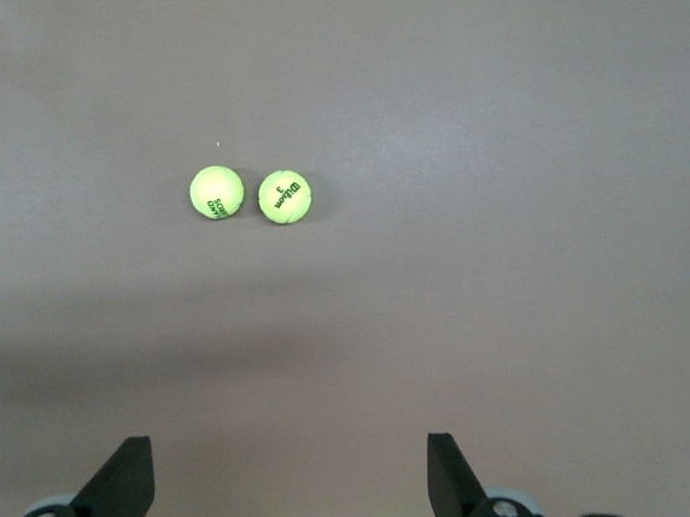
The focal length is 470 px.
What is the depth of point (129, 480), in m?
0.132
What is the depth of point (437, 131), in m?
0.621
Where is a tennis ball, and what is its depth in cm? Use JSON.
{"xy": [215, 187], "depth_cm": 58.1}
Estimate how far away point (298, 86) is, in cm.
61.9
